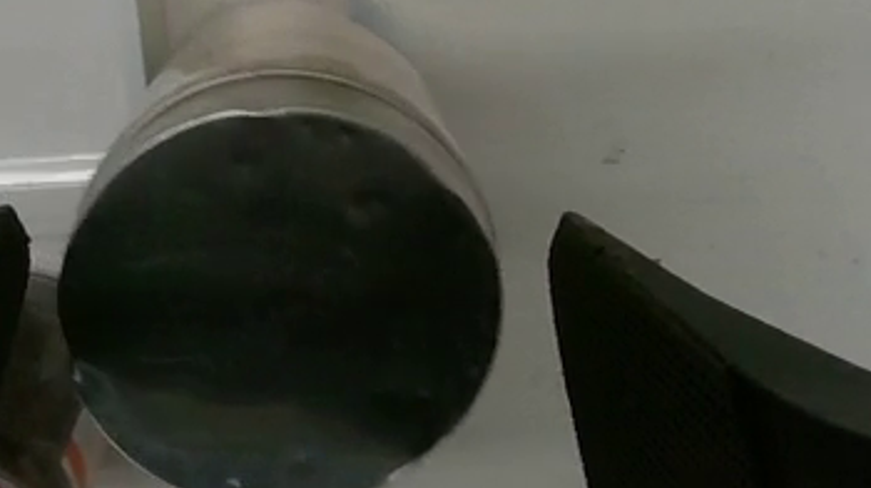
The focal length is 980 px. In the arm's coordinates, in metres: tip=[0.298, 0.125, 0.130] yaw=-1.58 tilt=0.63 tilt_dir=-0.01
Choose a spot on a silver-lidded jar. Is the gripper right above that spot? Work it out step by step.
Silver-lidded jar: pixel (284, 297)
Where the gripper would land: (285, 232)
Error right in the image ≈ 0.001 m
Error up in the image ≈ 0.002 m
Image right, in the arm's axes = (cos(yaw), sin(yaw)) = (cos(-1.58), sin(-1.58)) = (-0.009, -1.000)
Image up, in the arm's axes = (-sin(yaw), cos(yaw)) = (1.000, -0.009)
Move = error right × image right + error up × image up = 0.001 × (-0.009, -1.000) + 0.002 × (1.000, -0.009) = (0.002, -0.001) m
New position = tip + move = (0.298, 0.125) + (0.002, -0.001) = (0.300, 0.124) m
Distance to move = √(0.002² + (-0.001)²) = 0.002 m
Lined up (within 0.02 m)? 0.002 < 0.02, so yes
